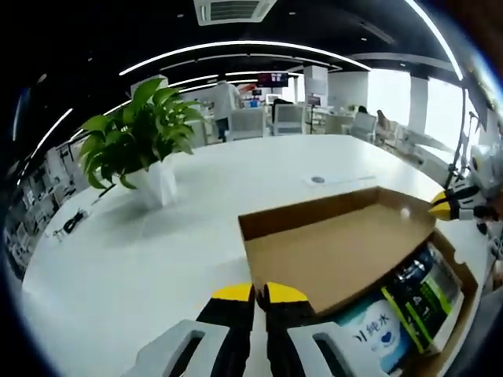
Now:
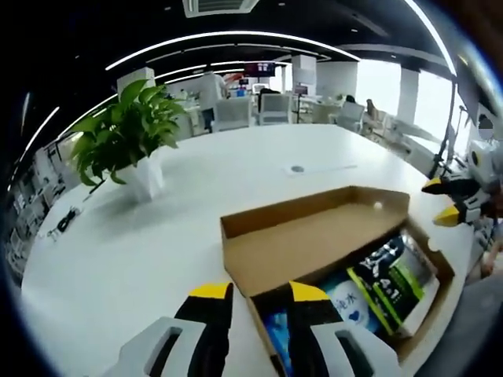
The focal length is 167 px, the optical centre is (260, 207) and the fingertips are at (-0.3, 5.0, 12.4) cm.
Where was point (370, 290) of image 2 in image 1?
[403, 309]
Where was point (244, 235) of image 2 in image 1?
[264, 236]
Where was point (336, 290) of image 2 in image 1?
[368, 312]
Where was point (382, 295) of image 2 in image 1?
[414, 313]
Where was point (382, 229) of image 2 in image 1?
[412, 243]
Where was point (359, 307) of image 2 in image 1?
[391, 328]
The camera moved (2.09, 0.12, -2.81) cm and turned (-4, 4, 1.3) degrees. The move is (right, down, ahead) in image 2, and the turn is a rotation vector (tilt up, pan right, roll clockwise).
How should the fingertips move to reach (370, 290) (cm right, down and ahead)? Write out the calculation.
Match in image 1: (403, 309)
Lens distortion: too large to triangulate
Depth ≈ 15.6 cm
Right of the camera ≈ 13.8 cm
Down from the camera ≈ 10.4 cm
Offset = (right, down, depth) - fingertips = (13.8, 10.4, 15.6) - (-0.3, 5.0, 12.4) = (14.1, 5.4, 3.2) cm
Between the fingers? no
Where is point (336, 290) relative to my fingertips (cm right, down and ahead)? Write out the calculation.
Match in image 1: (368, 312)
Lens distortion: too large to triangulate
Depth ≈ 17.8 cm
Right of the camera ≈ 9.8 cm
Down from the camera ≈ 10.7 cm
Offset = (right, down, depth) - fingertips = (9.8, 10.7, 17.8) - (-0.3, 5.0, 12.4) = (10.1, 5.7, 5.4) cm
Between the fingers? no
